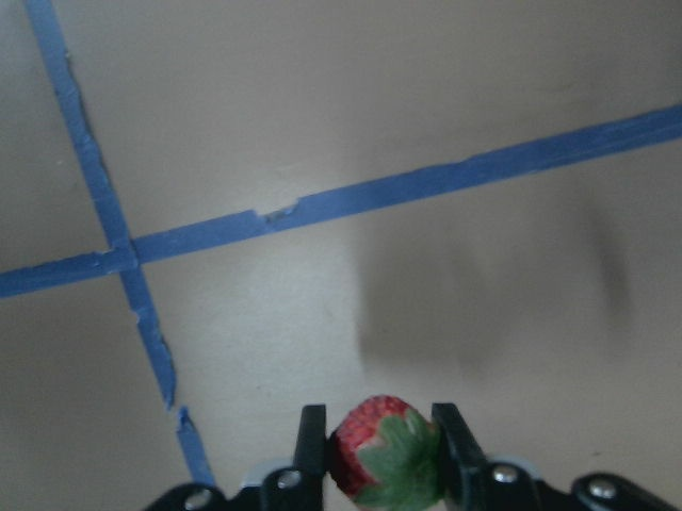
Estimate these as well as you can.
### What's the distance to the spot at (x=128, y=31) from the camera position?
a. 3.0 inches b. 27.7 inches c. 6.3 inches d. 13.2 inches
c. 6.3 inches

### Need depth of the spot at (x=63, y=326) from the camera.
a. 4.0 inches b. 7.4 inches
b. 7.4 inches

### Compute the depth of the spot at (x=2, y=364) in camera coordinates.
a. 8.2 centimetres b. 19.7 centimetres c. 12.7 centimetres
b. 19.7 centimetres

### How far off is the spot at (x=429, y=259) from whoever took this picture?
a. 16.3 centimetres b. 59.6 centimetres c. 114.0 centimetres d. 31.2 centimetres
a. 16.3 centimetres

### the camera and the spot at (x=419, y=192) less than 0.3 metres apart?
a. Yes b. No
a. Yes

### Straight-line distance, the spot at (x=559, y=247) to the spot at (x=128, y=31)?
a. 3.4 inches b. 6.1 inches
b. 6.1 inches

